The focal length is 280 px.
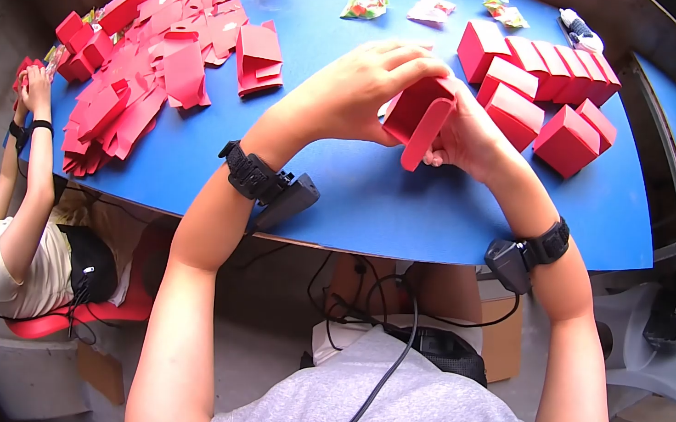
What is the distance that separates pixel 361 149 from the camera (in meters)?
0.33

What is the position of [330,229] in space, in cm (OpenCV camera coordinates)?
(-0.8, 2.0, 30.9)

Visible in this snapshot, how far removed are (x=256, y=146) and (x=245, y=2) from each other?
41.4 cm

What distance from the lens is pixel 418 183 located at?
0.32 m

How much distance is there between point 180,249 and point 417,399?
11.27 inches

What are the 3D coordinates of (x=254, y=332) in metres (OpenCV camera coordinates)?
(-0.356, 0.515, 1.077)

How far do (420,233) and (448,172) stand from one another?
0.08 metres

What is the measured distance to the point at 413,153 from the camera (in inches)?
8.37

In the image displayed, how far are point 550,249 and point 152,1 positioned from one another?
2.693 feet

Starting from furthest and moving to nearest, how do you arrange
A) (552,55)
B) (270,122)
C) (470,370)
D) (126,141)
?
(470,370), (126,141), (552,55), (270,122)

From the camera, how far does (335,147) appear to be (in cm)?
33.6

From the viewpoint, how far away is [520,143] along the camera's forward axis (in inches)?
10.15

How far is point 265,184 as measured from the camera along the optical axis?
9.94 inches

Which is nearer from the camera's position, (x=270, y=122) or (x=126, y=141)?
(x=270, y=122)

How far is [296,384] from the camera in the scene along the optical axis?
0.810 feet

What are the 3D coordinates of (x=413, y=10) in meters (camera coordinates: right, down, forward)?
(0.121, -0.333, 0.373)

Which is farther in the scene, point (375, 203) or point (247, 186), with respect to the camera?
point (375, 203)

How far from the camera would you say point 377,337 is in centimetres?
45.2

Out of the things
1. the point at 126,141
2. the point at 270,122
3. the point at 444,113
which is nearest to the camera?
the point at 444,113

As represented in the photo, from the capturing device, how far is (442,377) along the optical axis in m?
0.25

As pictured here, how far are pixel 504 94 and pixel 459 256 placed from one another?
193mm

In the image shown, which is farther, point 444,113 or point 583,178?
point 583,178

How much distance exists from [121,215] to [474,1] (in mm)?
1029
